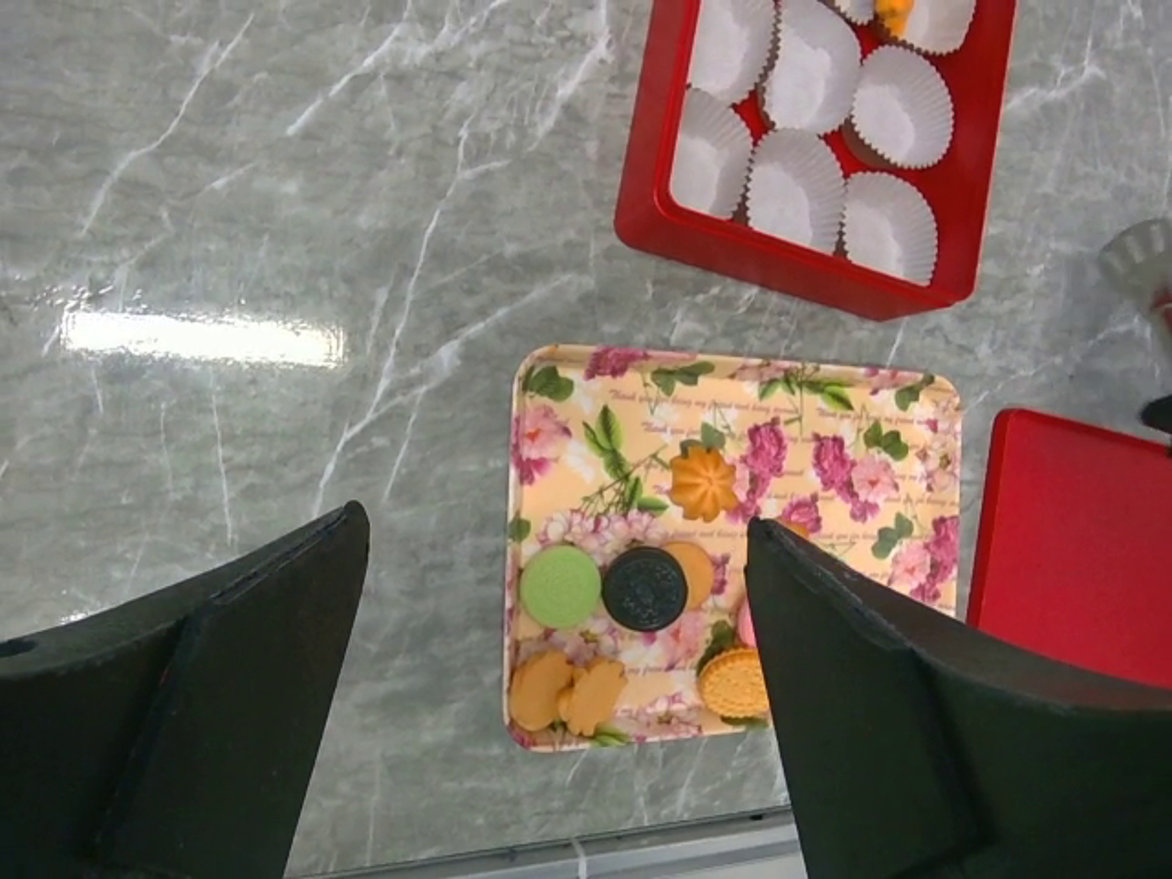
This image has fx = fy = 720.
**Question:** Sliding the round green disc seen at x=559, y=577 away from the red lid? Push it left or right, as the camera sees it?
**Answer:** Left.

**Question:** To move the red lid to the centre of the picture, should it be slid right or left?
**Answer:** Left.

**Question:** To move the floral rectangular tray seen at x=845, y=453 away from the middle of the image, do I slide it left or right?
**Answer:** Right.

